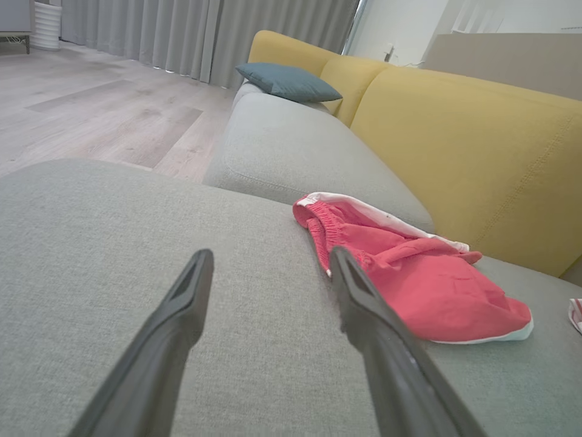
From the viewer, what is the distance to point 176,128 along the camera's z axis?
1.716 m

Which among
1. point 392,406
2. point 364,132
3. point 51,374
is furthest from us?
point 364,132

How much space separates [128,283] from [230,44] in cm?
366.6

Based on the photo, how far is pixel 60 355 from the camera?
170mm

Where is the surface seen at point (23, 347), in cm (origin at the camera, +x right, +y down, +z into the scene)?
(-16.8, 8.1, 16.6)

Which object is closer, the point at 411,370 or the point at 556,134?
the point at 411,370

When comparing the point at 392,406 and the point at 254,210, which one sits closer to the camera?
the point at 392,406

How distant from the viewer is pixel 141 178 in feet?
1.334

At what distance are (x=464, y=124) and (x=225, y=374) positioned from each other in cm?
86.4

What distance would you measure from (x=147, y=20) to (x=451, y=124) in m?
3.475

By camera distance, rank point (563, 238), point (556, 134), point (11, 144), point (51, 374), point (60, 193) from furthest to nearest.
point (11, 144) > point (563, 238) > point (556, 134) > point (60, 193) > point (51, 374)

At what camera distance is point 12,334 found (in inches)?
6.69

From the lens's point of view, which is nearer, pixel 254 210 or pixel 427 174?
pixel 254 210

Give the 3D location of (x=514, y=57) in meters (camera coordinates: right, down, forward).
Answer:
(0.810, -0.585, 1.116)

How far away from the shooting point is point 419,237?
0.430 m

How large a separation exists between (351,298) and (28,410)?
19.1cm

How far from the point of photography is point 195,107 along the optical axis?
2298 millimetres

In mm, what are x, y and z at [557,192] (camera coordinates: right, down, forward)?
(537, -53, 617)

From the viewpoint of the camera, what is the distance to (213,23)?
3130 millimetres

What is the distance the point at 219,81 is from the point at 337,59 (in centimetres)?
169.0

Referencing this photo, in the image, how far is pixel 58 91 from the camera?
1.653m

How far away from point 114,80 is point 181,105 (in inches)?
24.34

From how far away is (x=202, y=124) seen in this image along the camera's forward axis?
196.9 cm
